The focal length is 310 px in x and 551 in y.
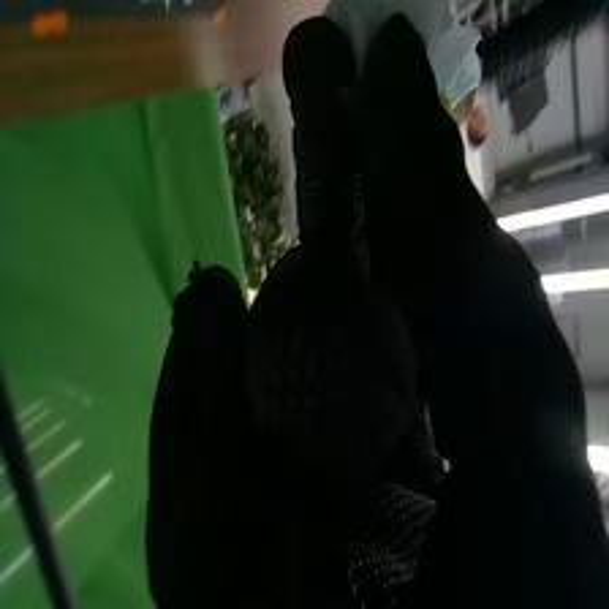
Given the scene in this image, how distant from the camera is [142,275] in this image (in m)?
1.186

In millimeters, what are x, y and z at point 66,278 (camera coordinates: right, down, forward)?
(-815, -45, 1030)

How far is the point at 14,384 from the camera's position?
95.5cm

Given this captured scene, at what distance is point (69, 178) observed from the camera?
40.51 inches

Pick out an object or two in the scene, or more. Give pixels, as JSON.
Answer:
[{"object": "pale flower", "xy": [458, 61]}]

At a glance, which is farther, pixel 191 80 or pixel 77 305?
pixel 77 305

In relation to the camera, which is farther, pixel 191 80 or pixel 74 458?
pixel 74 458

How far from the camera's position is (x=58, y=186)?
101.0 centimetres

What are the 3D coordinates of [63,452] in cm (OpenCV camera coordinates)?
(-82.5, 28.7, 103.0)

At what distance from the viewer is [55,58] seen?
10.96 inches

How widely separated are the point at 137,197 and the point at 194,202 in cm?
22.2

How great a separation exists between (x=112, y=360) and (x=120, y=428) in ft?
0.488

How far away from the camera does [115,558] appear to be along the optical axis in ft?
3.779

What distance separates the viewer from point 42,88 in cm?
30.0

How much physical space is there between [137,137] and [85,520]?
80.6cm

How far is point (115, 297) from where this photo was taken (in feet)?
3.693

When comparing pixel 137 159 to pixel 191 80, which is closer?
pixel 191 80

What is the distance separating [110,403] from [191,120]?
0.711m
